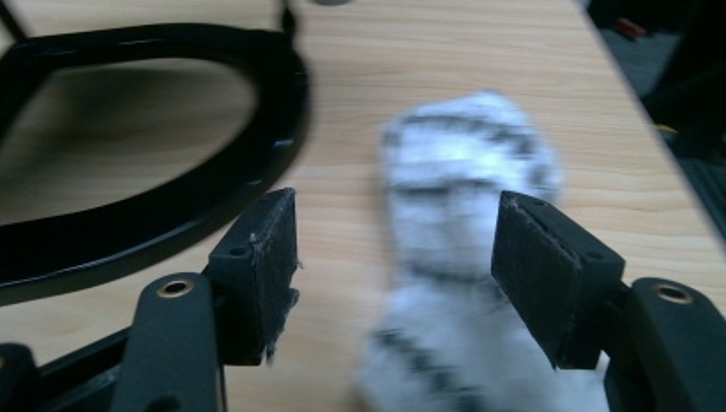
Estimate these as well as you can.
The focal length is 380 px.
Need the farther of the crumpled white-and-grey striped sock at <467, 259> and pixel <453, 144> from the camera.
pixel <453, 144>

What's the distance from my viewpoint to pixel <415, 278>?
16.2 cm

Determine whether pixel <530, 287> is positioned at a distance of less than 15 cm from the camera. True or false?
true

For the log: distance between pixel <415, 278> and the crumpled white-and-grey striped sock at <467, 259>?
2.3 cm

